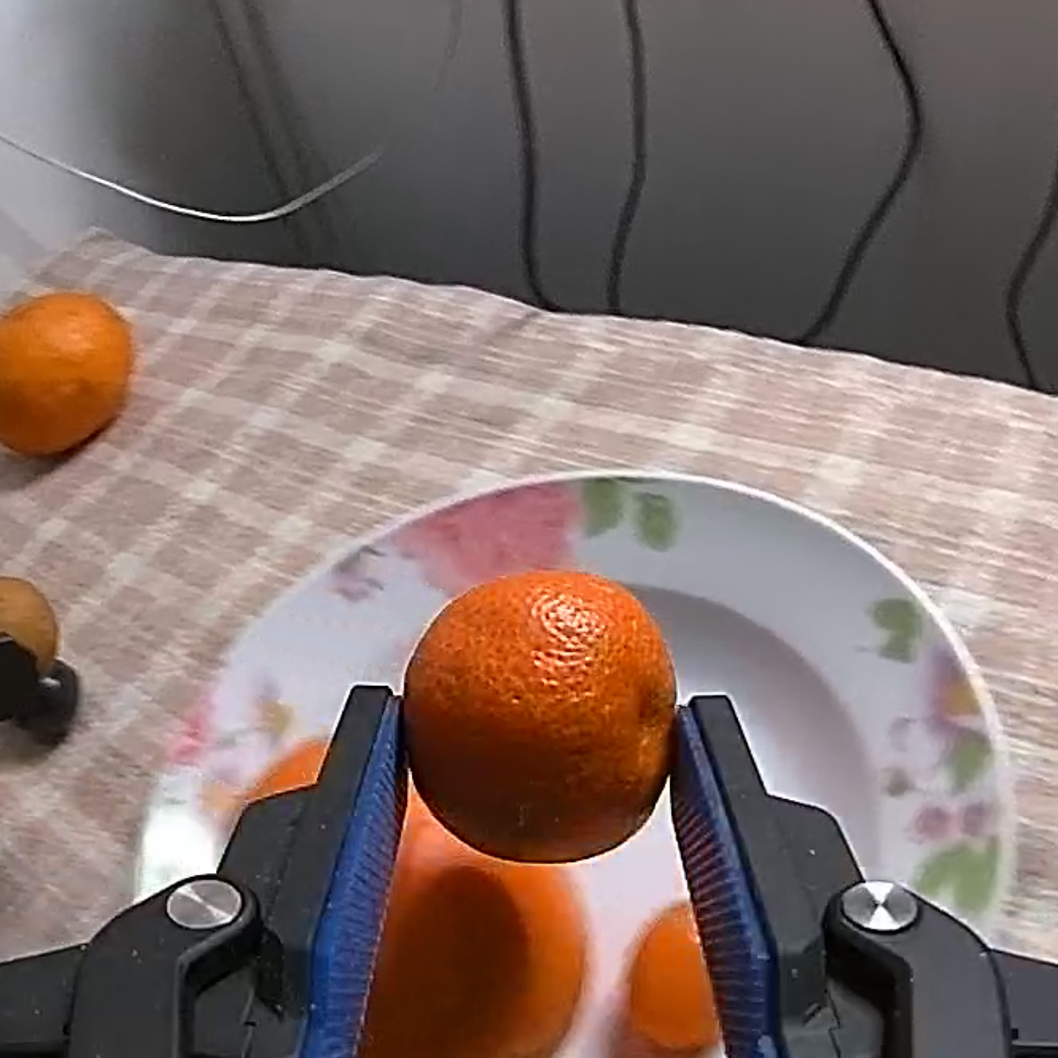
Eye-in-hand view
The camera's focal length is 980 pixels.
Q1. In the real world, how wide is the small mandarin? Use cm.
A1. 3.2 centimetres

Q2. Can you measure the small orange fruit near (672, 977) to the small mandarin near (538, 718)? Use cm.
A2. 8.6 centimetres

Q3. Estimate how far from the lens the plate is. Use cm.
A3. 18.9 centimetres

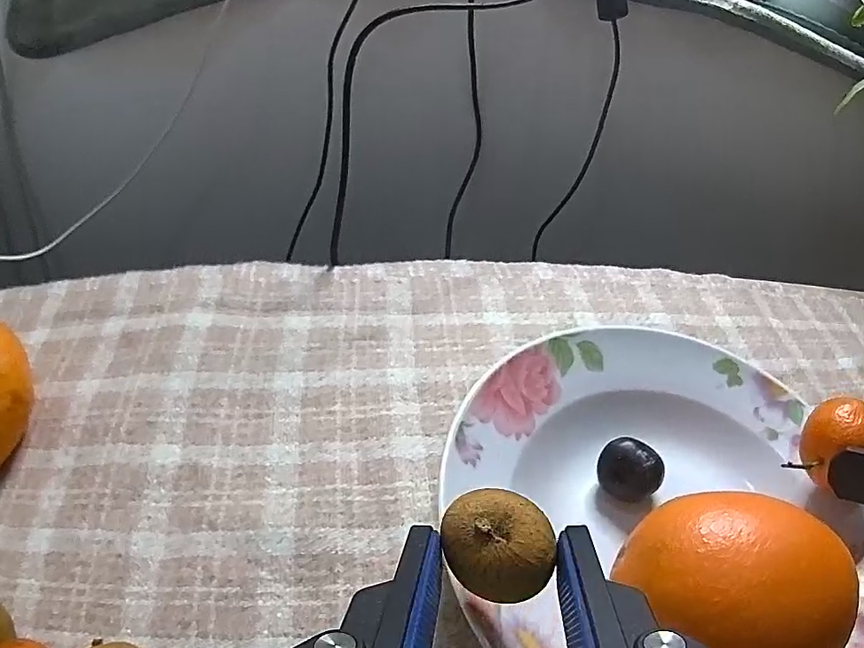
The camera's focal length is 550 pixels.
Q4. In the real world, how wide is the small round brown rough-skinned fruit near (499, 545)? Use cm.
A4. 2.4 centimetres

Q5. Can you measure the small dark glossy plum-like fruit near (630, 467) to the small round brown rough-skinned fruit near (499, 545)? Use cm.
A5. 9.1 centimetres

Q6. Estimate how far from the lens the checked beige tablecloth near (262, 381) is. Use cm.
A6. 21.5 centimetres

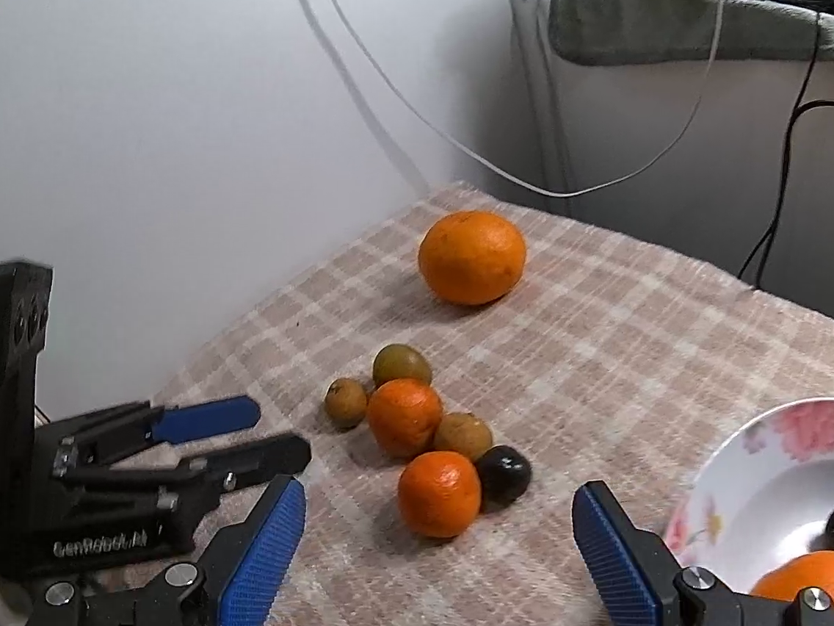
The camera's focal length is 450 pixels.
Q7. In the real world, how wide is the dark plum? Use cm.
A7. 2.3 centimetres

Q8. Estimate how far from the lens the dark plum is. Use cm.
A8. 19.0 centimetres

